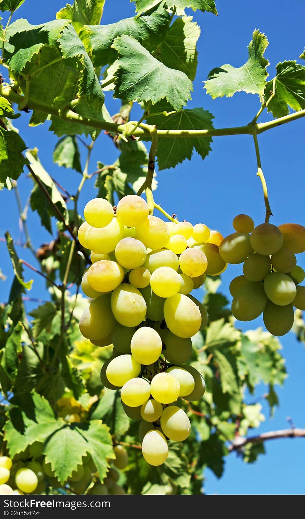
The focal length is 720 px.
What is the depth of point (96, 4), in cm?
60.0
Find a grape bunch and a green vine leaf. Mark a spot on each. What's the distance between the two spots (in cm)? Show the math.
Grape bunch: pixel (146, 311), depth ≈ 43.1 cm
Green vine leaf: pixel (147, 76), depth ≈ 49.5 cm
Difference across the image ≈ 15.8 cm
Depth difference = 49.5 − 43.1 = 6.4 cm
Straight-line distance = √(difference across the image² + depth difference²) = √(15.8² + 6.4²) = 17.0 cm
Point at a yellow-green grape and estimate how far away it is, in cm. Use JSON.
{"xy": [97, 319], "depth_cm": 42.3}
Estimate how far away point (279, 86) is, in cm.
55.1
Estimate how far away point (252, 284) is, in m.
0.45
